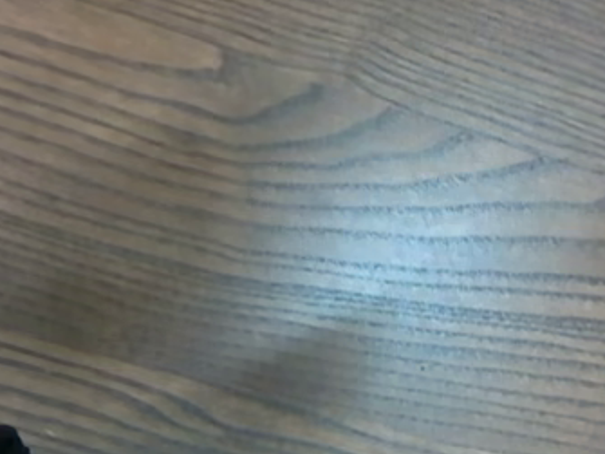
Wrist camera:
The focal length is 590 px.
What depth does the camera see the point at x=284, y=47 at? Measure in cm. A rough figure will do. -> Roughly 23 centimetres.
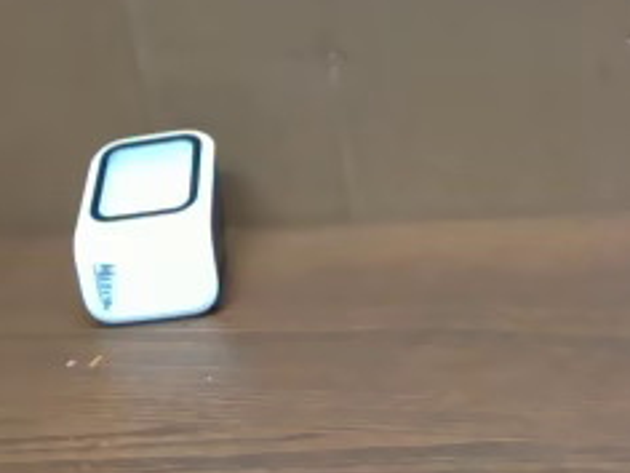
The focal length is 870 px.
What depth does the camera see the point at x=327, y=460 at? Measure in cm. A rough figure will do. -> Roughly 40 centimetres.
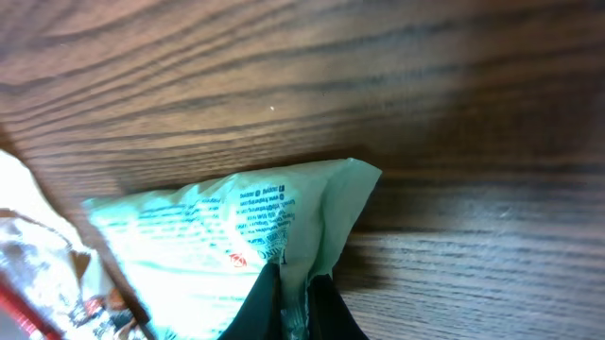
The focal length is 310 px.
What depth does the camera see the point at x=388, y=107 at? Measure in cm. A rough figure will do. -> Roughly 8 centimetres.
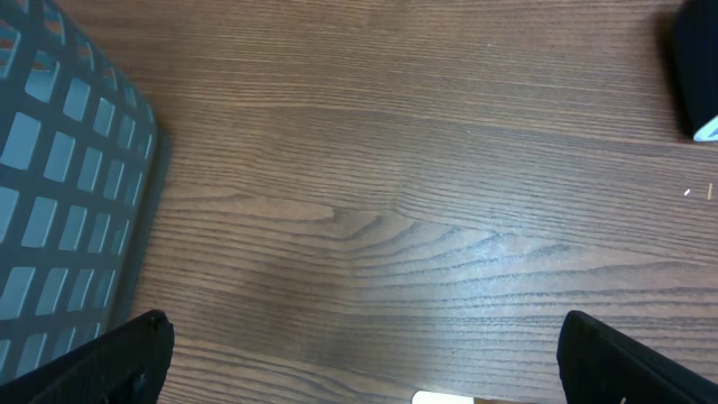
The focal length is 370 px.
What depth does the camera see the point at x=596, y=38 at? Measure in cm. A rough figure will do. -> Roughly 32 centimetres.
